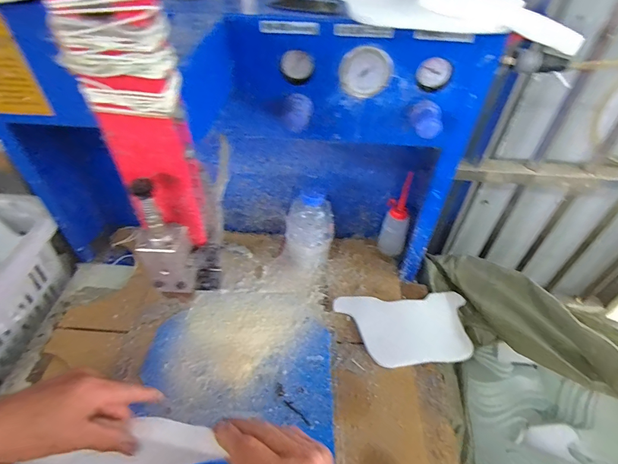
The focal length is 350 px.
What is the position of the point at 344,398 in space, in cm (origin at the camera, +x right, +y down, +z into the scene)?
(5.4, 25.2, 53.3)

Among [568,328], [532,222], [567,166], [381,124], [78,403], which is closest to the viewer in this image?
[78,403]

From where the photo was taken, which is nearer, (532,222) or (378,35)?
(378,35)

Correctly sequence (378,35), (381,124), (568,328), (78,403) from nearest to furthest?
(78,403)
(378,35)
(381,124)
(568,328)

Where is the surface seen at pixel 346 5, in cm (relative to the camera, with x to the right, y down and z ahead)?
(4.4, -26.4, 41.0)

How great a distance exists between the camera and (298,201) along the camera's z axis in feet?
2.10

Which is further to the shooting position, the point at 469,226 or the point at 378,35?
the point at 469,226

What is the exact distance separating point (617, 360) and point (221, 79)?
66.0 centimetres

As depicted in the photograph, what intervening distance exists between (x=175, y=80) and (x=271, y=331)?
1.453 ft

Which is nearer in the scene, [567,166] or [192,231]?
[192,231]

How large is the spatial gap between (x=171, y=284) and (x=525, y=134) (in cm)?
62.6

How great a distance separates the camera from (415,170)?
630 millimetres

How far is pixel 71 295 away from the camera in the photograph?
65.9 centimetres

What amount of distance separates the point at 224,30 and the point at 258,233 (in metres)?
0.46

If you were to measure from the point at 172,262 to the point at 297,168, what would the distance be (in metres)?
0.36

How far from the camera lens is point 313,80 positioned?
17.14 inches

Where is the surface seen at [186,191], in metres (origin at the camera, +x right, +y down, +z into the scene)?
(-0.110, -0.036, 0.316)

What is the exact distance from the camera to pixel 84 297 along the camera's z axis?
2.159 ft

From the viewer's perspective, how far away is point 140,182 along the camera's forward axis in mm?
290

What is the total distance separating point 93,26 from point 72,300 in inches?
23.24

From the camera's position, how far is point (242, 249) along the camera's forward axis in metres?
0.73

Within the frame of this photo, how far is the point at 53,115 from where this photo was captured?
504 mm

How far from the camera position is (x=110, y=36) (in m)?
0.22
